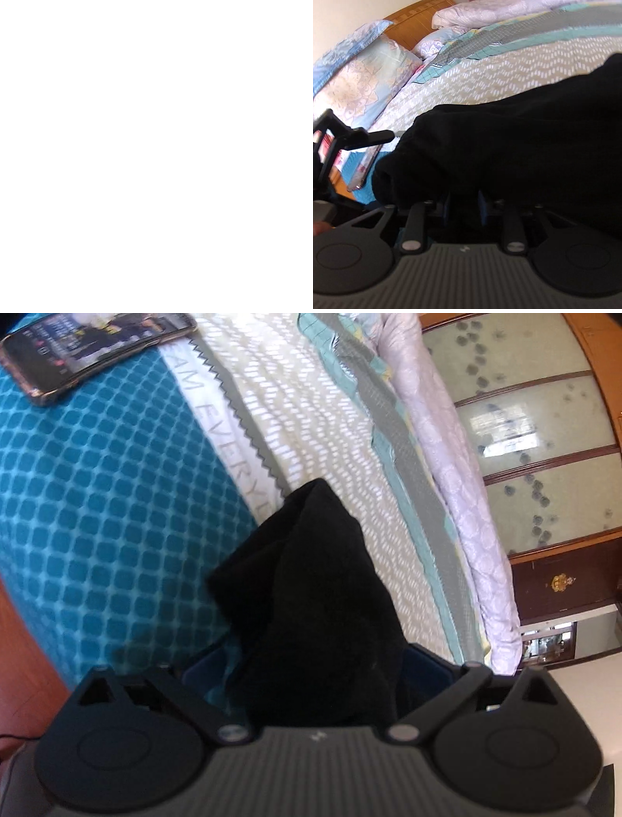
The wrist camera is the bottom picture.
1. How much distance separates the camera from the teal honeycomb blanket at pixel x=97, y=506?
100 mm
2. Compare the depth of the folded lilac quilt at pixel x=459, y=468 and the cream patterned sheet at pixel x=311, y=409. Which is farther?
the folded lilac quilt
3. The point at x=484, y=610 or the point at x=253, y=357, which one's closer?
the point at x=253, y=357
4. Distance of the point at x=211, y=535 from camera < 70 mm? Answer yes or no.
no
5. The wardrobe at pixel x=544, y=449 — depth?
1472 mm
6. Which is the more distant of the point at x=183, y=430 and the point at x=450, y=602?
the point at x=450, y=602
